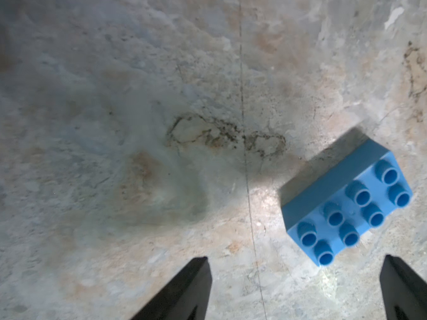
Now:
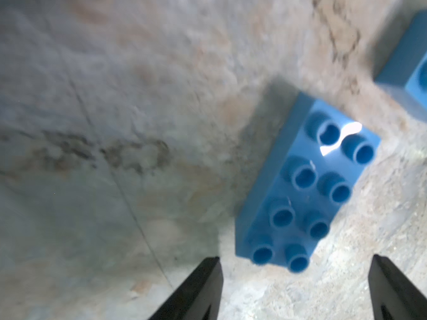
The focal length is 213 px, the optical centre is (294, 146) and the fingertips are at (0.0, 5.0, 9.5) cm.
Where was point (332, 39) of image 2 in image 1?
[412, 81]
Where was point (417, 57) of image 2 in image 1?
out of view
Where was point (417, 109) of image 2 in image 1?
out of view
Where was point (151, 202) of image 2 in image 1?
[262, 180]
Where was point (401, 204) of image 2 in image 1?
out of view
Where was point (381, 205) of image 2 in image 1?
[421, 213]
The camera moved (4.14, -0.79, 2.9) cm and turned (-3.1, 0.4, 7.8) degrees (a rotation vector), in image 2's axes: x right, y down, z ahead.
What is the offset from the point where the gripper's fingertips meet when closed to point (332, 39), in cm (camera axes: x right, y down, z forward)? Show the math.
Same point in image 1: (412, 81)
Lens distortion: small
With the camera's turn undone = (412, 81) rotated by (3.1, -0.4, -7.8) degrees = (402, 53)
Shift in x = 402 - 332 = 70 px
Pixels from centre = 402 - 294 = 108 px
Depth = (focal length × move right - pixels from centre × move ahead) / shift = (213 × 4.14 - 108 × 2.9) / 70 = (881.82 - 313.2) / 70 = 568.62 / 70 = 8.1 cm
Right of the camera ≈ 1.5 cm
Down from the camera ≈ -3.8 cm
From the fingertips = (right, down, depth) - fingertips = (1.5, -3.8, 8.1) - (0.0, 5.0, 9.5) = (1.5, -8.8, -1.4) cm
Would the fingertips close on that exact spot? no
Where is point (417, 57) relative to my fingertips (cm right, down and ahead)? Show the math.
Same point in image 1: out of view, so can't triangulate
Depth ≈ 7.6 cm
Right of the camera ≈ 4.4 cm
Down from the camera ≈ -3.0 cm
From the fingertips = (right, down, depth) - fingertips = (4.4, -3.0, 7.6) - (0.0, 5.0, 9.5) = (4.4, -8.0, -1.9) cm
Would the fingertips close on that exact spot? no
